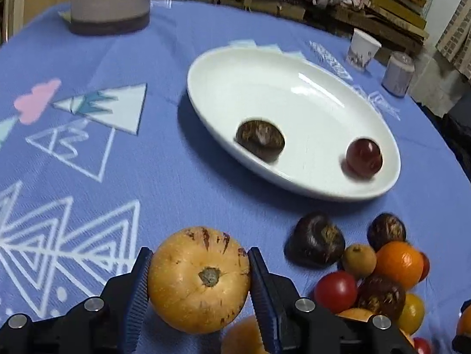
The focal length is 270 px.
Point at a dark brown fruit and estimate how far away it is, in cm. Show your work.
Pixel: (261, 138)
Edge pixels: (240, 124), (281, 151)
Size in pixels = sqrt((281 - 240)^2 + (151 - 124)^2) = 49 px
True size: about 4.2 cm
Distance from the camera = focal length * true size / size in pixels = 270 * 4.2 / 49 = 23.1 cm
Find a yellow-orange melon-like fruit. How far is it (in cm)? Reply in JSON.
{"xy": [200, 278], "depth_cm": 9.7}
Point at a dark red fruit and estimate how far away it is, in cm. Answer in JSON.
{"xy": [365, 157], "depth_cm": 22.0}
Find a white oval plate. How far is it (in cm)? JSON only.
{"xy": [312, 83], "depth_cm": 34.0}
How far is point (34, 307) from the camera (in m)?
0.132
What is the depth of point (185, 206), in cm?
20.0
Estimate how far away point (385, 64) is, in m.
1.238
